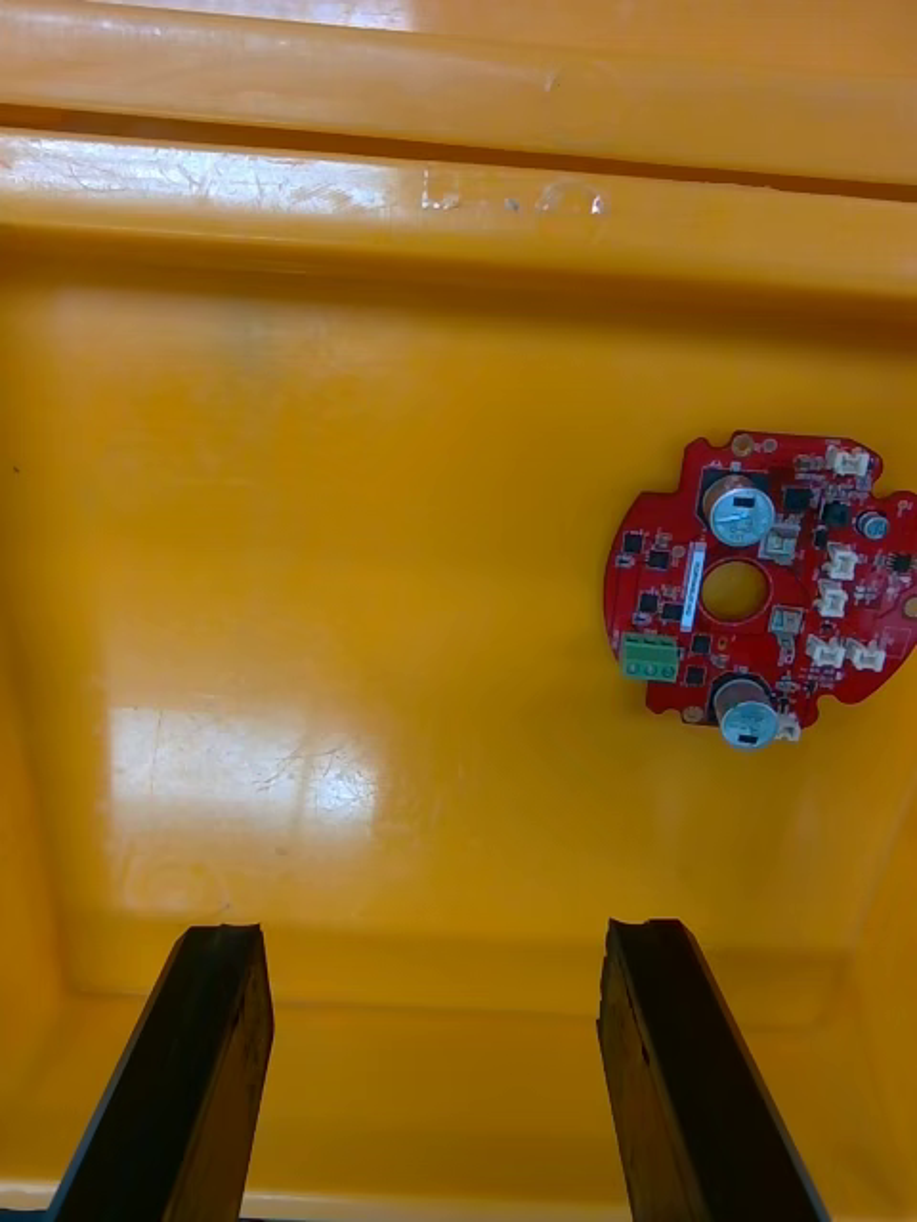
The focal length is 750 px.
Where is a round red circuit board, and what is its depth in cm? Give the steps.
Position in the image: (841, 579)
Opposite edges: (760, 434), (760, 690)
Span in pixels = 690 - 434 = 256 px
Real span ≈ 7.7 cm
Depth = focal length × real span / span in pixels = 750 × 7.7 / 256 = 22.6 cm
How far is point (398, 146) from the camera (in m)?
0.13
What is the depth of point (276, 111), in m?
0.12
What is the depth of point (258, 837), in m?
0.26
